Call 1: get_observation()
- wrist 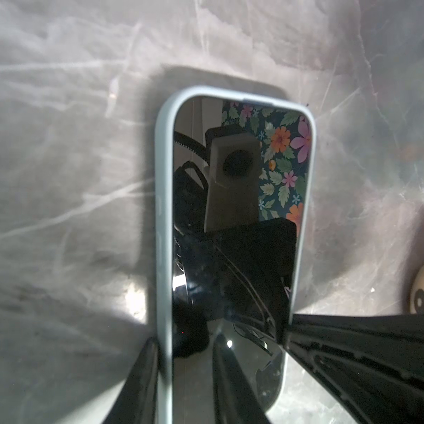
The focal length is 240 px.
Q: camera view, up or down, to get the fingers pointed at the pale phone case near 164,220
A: Up.
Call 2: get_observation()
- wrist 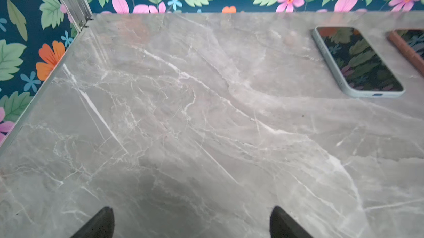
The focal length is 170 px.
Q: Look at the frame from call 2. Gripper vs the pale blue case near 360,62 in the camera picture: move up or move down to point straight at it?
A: Up.
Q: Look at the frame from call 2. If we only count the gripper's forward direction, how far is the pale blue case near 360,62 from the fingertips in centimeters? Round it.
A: Approx. 21 centimetres.
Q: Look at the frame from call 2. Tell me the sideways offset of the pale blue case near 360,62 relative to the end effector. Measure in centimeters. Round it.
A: Right by 26 centimetres.
